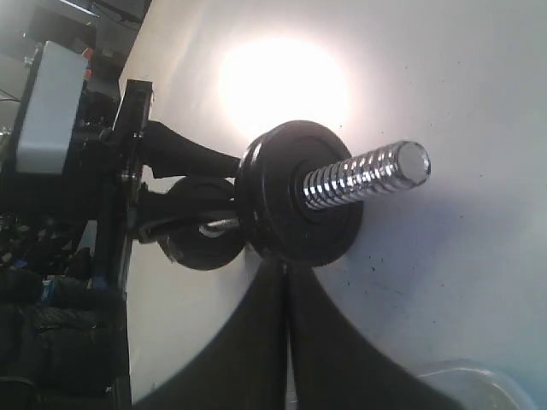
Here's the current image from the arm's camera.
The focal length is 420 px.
depth of the point at (366, 279) (cm):
24
the point at (387, 334) distance from viewpoint (cm):
22
the point at (203, 332) distance to camera (cm):
39
